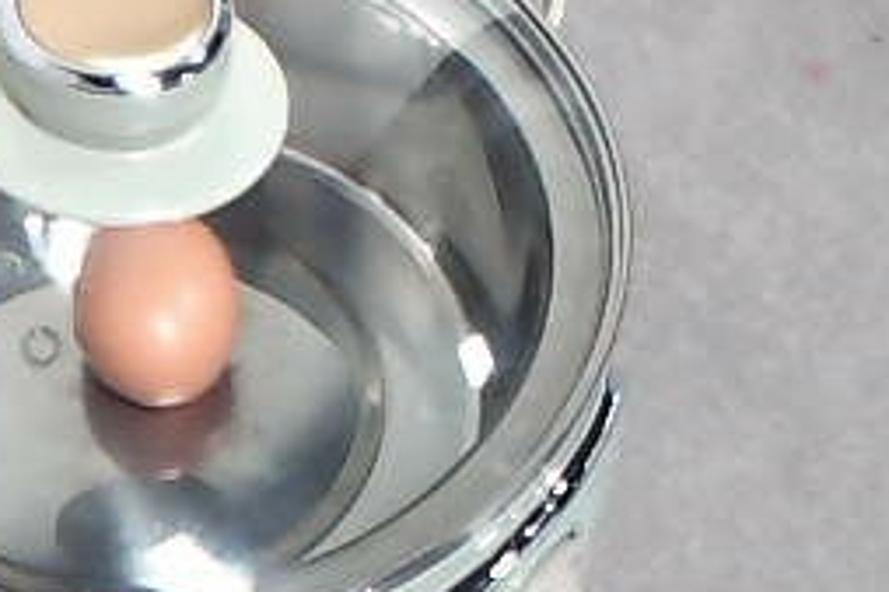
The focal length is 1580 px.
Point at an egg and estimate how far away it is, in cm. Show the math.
Location: (155, 310)
Endpoints: (75, 315), (239, 315)
Apparent size = 239 - 75 = 164 px
Actual size ≈ 4.5 cm
Depth = focal length * actual size / apparent size = 1580 * 4.5 / 164 = 43.4 cm
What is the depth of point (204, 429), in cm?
46.6
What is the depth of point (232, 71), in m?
0.349
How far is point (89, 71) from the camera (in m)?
0.318
